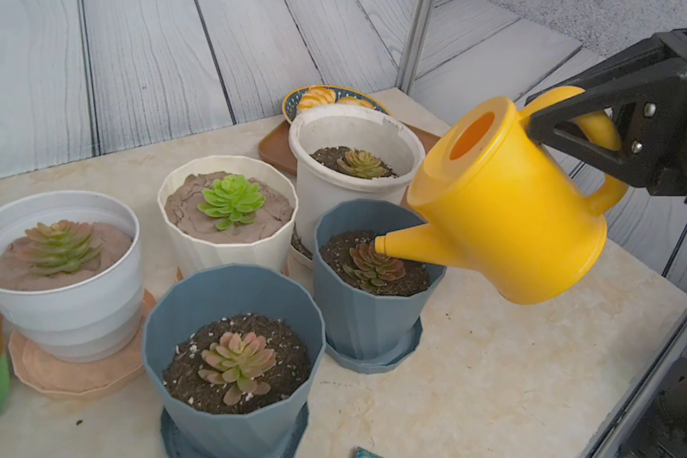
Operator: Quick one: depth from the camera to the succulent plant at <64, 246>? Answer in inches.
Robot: 13.8 inches from the camera.
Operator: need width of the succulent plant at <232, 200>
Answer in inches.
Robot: Maybe 2.1 inches.
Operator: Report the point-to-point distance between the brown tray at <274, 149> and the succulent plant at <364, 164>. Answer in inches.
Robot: Best guess: 9.2 inches.
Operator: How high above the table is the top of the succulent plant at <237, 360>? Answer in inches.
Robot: It reaches 3.7 inches.
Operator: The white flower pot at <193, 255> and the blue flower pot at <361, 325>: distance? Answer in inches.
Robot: Just about 6.8 inches.
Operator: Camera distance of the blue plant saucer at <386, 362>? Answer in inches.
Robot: It's 18.0 inches away.
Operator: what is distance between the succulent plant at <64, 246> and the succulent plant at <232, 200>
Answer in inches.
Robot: Around 5.9 inches.
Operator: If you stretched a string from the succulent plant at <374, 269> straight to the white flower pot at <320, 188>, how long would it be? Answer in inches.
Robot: Approximately 4.5 inches.
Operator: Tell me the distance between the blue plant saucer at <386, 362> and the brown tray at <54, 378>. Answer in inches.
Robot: Approximately 13.0 inches.
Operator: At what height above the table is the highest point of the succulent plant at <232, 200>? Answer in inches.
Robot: It reaches 5.3 inches.
